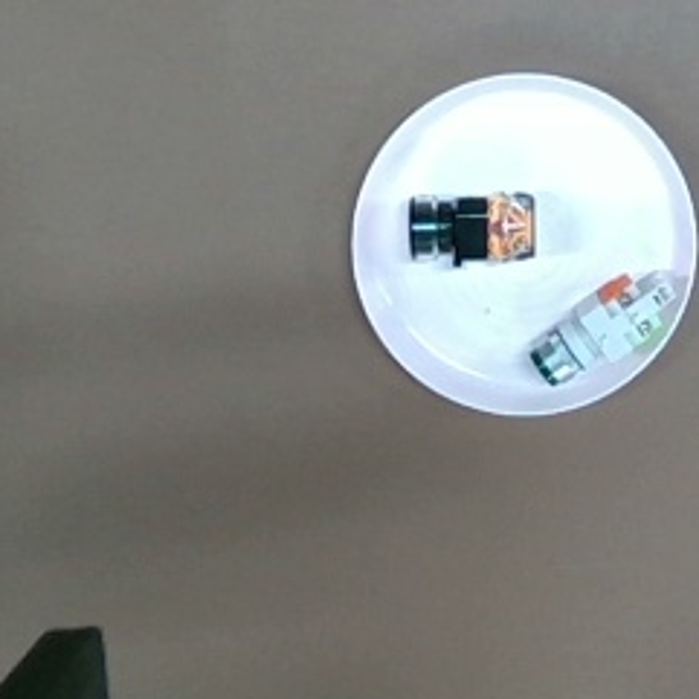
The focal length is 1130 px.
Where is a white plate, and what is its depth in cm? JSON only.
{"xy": [552, 137], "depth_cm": 60.9}
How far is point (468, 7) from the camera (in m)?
0.607
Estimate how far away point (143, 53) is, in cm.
61.0
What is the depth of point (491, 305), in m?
0.620
